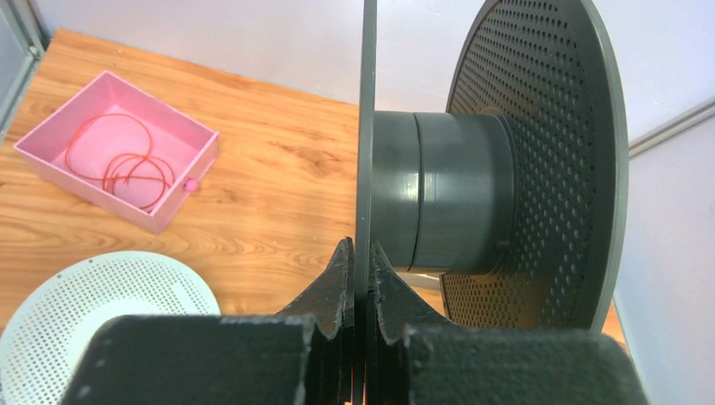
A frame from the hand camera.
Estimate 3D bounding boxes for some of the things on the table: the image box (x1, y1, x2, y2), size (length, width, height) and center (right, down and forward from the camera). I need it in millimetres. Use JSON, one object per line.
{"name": "pink box", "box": [14, 72, 218, 233], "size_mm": [185, 162, 76], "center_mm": [-305, -65, 495]}

